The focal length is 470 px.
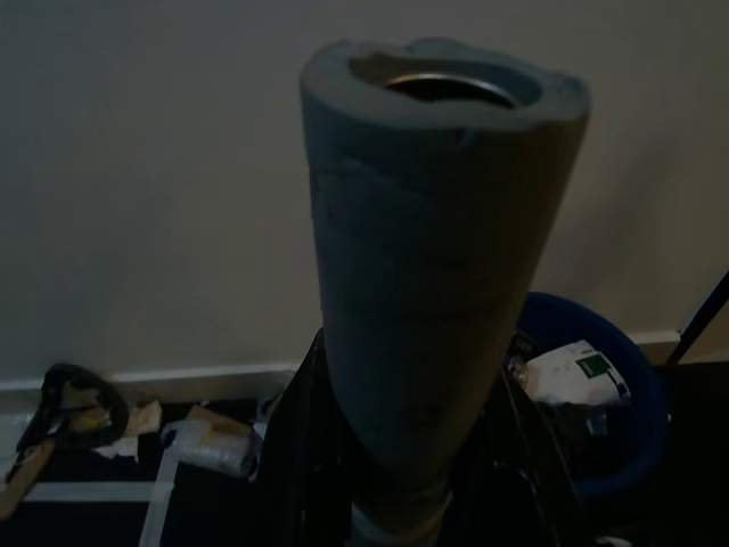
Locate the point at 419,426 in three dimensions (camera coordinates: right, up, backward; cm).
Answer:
(0.7, -2.1, -6.2)

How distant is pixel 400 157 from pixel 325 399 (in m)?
0.037

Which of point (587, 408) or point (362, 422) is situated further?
point (587, 408)

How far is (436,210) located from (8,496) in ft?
3.109

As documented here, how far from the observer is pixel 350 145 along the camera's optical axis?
51mm

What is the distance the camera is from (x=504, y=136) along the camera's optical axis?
0.154 ft

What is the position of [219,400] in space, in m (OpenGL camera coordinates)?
(-0.261, -0.228, -0.813)

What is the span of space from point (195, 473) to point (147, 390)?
165 mm

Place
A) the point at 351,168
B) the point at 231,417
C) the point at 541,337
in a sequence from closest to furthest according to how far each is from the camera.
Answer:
the point at 351,168 < the point at 541,337 < the point at 231,417

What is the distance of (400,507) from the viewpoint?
2.94 inches

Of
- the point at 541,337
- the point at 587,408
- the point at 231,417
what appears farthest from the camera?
the point at 231,417

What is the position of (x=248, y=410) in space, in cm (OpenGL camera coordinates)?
(-20.4, -24.1, -79.6)

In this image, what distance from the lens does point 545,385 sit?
56.5 centimetres

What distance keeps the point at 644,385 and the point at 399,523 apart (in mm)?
578

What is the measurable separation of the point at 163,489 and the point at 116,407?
0.153 metres

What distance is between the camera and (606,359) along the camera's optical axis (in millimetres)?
572

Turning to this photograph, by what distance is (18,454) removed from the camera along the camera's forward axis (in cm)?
75.9

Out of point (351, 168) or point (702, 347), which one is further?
point (702, 347)

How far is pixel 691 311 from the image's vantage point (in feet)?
2.419

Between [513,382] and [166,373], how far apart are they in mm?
795

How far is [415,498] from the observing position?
0.073 m

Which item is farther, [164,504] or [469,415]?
[164,504]

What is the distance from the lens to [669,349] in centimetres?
79.0
